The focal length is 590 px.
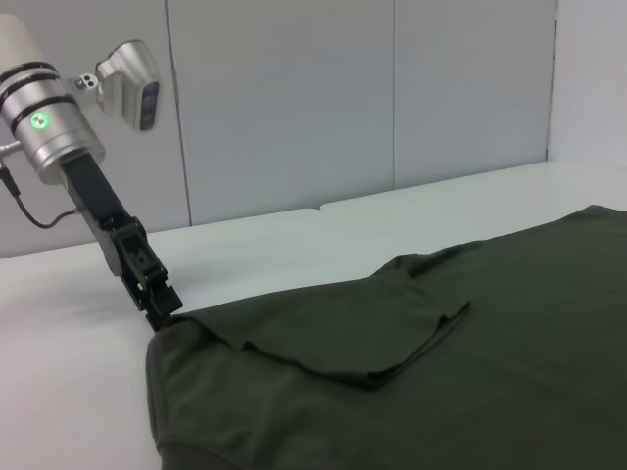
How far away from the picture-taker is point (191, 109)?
0.847 m

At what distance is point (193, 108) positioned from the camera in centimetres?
84.9

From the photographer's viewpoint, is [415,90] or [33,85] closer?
[33,85]

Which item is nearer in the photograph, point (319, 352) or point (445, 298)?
point (319, 352)

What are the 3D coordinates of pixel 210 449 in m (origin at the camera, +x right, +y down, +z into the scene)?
(-0.064, 0.125, 0.349)

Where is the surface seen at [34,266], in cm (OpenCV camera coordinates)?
(-34.0, 3.6, 71.7)

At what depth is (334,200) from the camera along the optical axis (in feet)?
3.337

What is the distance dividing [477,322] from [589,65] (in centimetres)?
85.2

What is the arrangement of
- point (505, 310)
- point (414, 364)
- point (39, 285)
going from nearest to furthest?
point (414, 364), point (505, 310), point (39, 285)

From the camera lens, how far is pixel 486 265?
0.641 m

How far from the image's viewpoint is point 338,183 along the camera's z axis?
1.015 meters

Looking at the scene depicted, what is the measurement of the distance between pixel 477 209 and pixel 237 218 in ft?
1.211

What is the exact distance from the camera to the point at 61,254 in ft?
2.506

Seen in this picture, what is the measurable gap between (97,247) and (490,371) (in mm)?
560

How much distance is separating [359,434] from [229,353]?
0.471ft

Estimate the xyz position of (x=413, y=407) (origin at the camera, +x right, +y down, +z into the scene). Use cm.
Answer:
(6.0, 10.8, 37.6)

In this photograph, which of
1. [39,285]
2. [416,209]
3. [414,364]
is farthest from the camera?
[416,209]

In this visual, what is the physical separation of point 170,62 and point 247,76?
0.115 m

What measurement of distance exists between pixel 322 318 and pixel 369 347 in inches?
2.60

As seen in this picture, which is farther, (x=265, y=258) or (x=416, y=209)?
(x=416, y=209)

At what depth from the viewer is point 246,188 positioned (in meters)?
0.923

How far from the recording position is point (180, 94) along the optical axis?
835mm

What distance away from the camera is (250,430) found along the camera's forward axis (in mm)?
362
